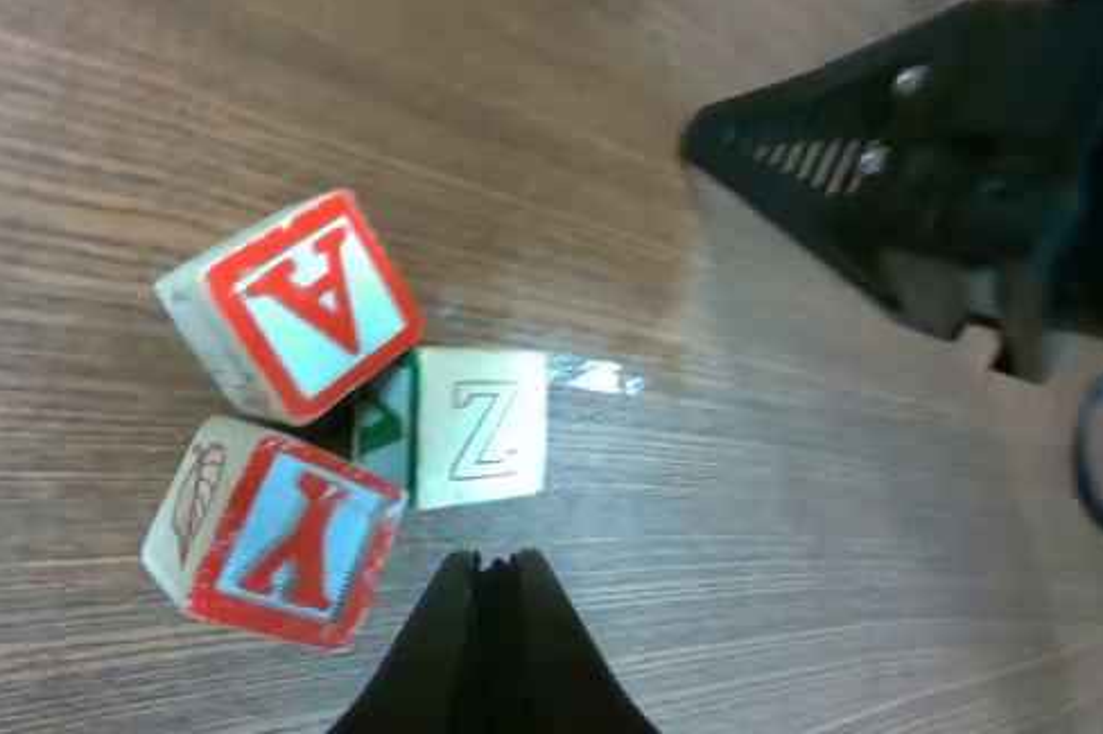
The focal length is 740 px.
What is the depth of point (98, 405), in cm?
12.7
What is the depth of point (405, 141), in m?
0.165
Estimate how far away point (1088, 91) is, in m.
0.124
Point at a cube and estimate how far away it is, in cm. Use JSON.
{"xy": [290, 308], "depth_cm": 11.8}
